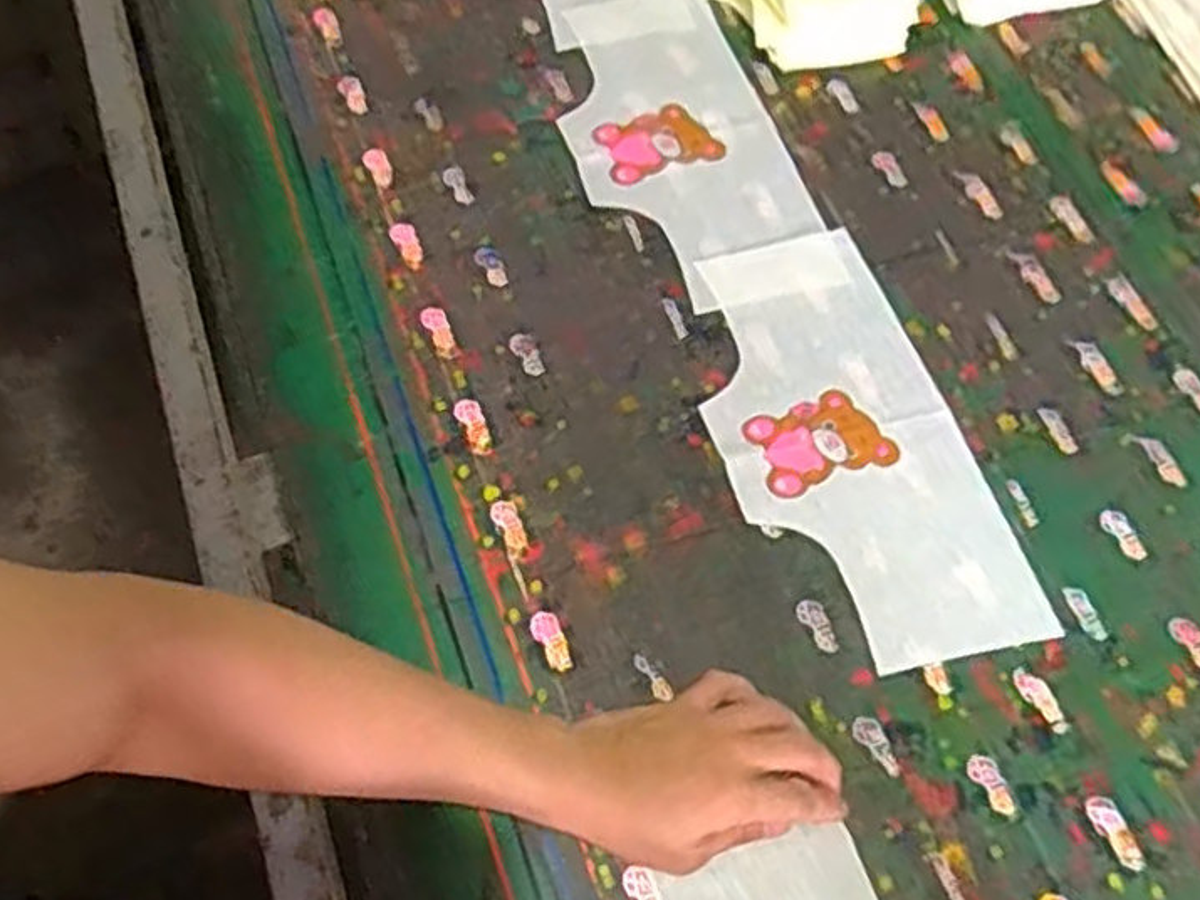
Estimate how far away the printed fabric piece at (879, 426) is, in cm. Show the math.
Endpoints: (736, 254), (951, 662)
Actual size ≈ 29.5 cm
Size in the image = √((951 − 736)² + (662 − 254)²) = 461 px
Focal length ≈ 1050 px
Depth = focal length × actual size ÷ size in the image = 1050 × 29.5 ÷ 461 = 67.2 cm
